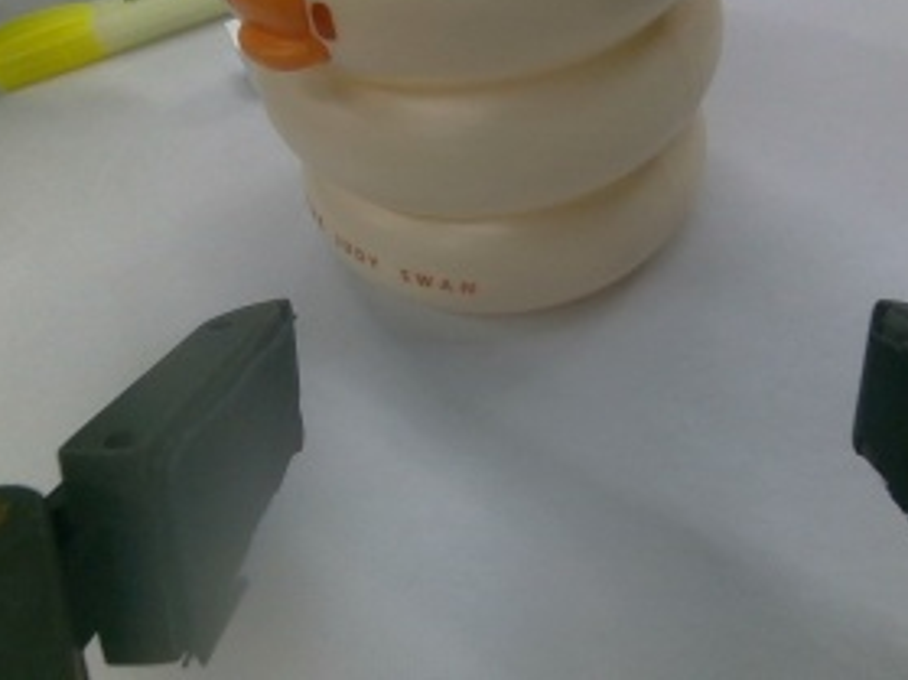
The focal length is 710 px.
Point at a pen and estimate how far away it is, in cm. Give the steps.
Pixel: (50, 40)
Edge pixels: (93, 2), (110, 52)
Apparent span = √((110 - 93)² + (52 - 2)²) = 53 px
True span ≈ 1.9 cm
Distance = focal length × true span / apparent span = 710 × 1.9 / 53 = 25.5 cm
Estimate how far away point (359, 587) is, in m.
0.134
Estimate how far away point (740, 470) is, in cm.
14.2
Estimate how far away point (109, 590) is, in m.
0.065
